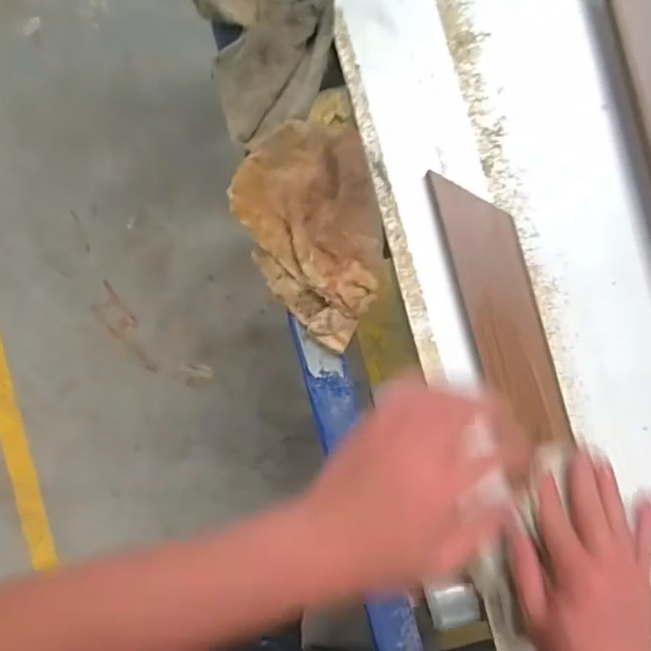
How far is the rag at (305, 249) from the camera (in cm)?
48.6
